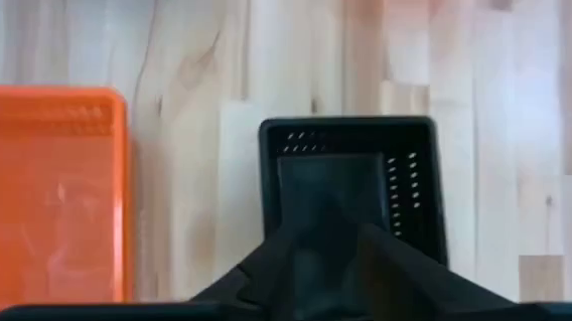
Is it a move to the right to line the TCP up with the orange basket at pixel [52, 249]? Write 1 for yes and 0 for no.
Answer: 0
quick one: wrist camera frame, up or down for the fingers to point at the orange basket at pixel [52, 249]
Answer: Down.
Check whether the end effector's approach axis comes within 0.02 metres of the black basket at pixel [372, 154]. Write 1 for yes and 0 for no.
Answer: 0
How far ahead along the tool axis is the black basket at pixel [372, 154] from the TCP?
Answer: 0.153 metres or so.
